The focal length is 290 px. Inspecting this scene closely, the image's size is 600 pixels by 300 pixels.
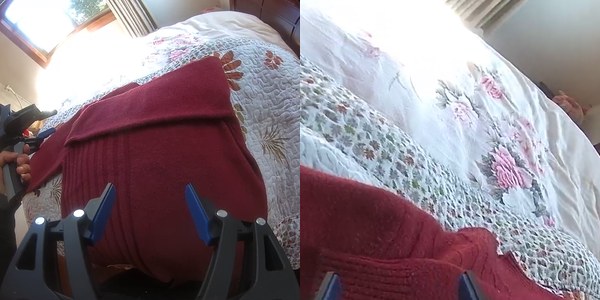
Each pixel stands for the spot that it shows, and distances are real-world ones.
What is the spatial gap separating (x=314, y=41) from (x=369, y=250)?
0.561 m

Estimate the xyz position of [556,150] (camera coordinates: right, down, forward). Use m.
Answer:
(0.394, -0.009, 1.036)

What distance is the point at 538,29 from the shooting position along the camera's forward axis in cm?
167.9

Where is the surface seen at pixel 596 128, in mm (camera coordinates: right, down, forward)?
(1031, -192, 1888)

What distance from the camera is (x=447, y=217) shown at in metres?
0.377

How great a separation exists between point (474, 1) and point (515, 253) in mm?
1456

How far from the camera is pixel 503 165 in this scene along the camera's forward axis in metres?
0.775

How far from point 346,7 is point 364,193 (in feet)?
2.307

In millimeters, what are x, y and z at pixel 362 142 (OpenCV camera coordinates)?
(-92, -10, 303)

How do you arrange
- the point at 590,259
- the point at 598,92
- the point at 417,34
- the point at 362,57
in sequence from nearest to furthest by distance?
the point at 590,259 < the point at 362,57 < the point at 417,34 < the point at 598,92

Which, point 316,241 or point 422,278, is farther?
point 422,278

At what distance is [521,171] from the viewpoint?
81.5 centimetres

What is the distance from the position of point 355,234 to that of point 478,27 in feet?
5.417

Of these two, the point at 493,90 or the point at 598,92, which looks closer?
the point at 493,90

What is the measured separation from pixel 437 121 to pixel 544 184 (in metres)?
0.395

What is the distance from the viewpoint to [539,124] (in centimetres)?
104.3

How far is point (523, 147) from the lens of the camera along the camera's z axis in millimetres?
886

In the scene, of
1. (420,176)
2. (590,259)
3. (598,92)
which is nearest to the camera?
(420,176)

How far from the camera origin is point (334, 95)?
32.4 cm

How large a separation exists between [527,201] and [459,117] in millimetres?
283

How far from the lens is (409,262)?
20.0 centimetres

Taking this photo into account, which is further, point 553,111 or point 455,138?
point 553,111

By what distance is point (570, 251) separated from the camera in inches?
19.80
